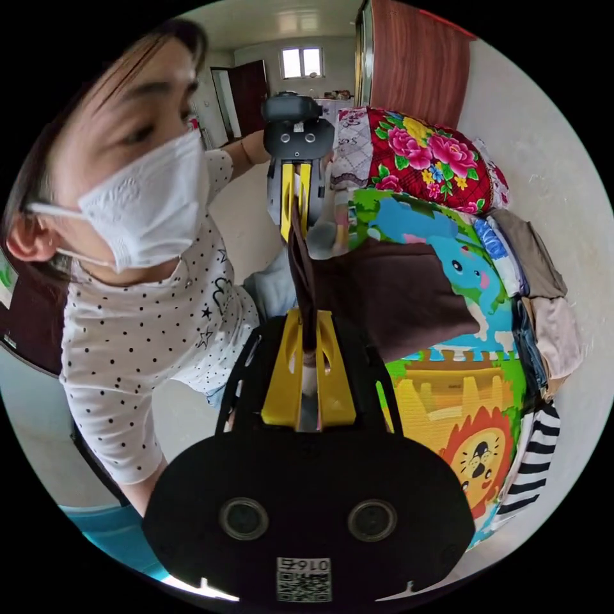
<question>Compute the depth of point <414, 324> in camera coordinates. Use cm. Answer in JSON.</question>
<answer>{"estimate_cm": 52.5}</answer>
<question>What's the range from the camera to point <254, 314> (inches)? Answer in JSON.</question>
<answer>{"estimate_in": 27.4}</answer>
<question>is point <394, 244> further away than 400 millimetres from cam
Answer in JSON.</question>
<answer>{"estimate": true}</answer>
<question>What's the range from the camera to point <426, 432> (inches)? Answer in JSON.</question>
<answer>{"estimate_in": 15.6}</answer>
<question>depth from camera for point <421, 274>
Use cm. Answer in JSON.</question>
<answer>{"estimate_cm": 60.5}</answer>
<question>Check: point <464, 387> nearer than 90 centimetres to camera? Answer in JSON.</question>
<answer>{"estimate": true}</answer>
